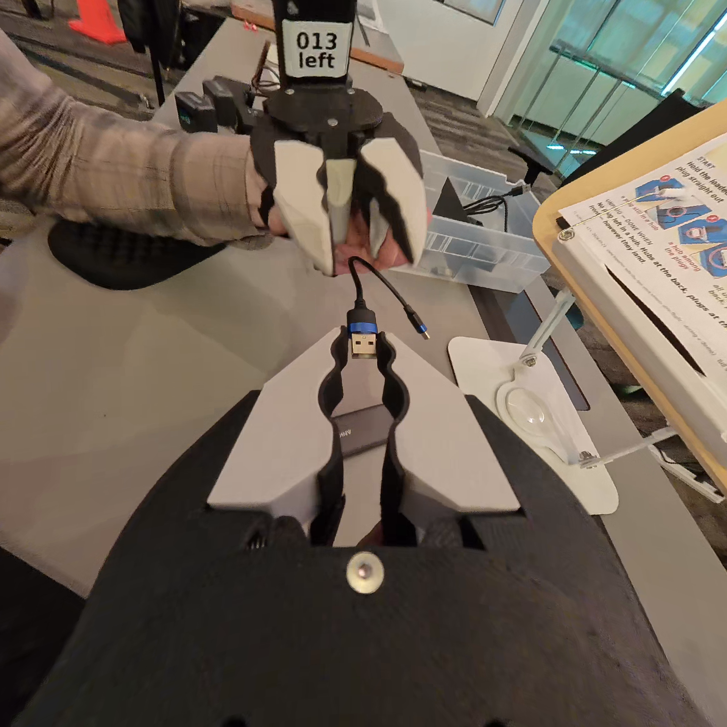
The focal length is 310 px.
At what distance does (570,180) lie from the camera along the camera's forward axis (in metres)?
1.29

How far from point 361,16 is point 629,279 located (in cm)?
250.6

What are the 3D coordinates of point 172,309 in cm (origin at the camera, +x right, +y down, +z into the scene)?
(-20.7, -5.8, 33.0)

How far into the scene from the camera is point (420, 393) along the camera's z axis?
94 millimetres

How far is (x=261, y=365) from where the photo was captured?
12.61 inches

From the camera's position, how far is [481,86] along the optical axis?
4218 mm

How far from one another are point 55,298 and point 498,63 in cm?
573.2

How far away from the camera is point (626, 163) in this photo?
290 mm

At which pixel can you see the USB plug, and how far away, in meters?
[362, 343], 0.144 meters

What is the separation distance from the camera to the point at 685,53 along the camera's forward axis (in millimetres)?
3976

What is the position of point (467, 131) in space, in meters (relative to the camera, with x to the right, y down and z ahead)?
(1.211, -2.707, 3.565)

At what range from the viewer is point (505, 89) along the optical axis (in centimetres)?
411.1

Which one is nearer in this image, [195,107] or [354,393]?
[354,393]

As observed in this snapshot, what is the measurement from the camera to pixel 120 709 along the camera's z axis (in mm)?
37

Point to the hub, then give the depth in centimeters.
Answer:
(360, 432), 30.5 centimeters

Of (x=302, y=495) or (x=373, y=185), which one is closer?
(x=302, y=495)

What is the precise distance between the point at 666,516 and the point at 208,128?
98.8 cm

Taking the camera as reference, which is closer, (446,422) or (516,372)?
(446,422)

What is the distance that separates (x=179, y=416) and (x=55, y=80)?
3.00 meters
